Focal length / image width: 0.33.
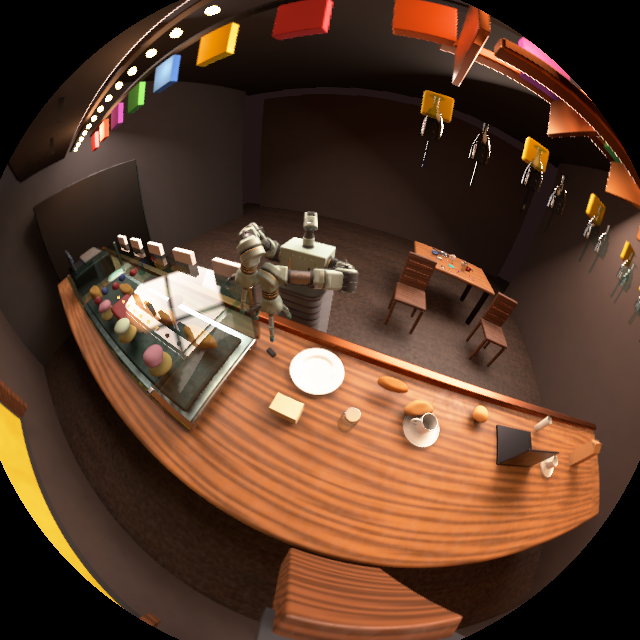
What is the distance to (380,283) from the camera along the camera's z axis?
355.8 cm

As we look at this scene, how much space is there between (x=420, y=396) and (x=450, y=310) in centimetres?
302.0

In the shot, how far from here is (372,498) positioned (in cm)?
58.1

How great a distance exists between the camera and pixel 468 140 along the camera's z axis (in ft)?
9.757

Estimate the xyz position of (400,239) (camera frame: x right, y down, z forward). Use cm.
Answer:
(230.8, -230.8, 543.9)

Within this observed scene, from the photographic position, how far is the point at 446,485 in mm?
594

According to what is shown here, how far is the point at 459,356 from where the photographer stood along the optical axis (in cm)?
251.4

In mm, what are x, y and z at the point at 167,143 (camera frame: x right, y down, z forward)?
(-3033, -3510, 2317)

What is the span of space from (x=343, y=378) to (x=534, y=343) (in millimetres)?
4355

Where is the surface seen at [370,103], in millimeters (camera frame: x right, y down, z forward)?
(1324, -5675, 3300)

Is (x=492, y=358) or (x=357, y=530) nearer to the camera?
(x=357, y=530)

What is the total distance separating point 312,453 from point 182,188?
524.7 cm

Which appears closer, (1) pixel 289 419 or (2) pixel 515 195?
(1) pixel 289 419

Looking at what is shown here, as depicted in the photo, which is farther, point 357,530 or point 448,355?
point 448,355

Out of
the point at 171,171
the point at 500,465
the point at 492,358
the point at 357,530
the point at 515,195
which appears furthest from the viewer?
the point at 515,195

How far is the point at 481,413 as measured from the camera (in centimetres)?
77.8

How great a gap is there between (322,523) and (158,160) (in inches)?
209.69

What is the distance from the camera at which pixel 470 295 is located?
12.414 ft

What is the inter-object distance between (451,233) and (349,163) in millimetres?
3510

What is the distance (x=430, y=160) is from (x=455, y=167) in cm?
70.1

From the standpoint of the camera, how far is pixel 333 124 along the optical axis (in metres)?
4.045

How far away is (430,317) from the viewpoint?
3050 millimetres

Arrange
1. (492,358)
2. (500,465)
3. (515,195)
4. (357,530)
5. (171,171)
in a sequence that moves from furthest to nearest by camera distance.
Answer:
(515,195), (171,171), (492,358), (500,465), (357,530)
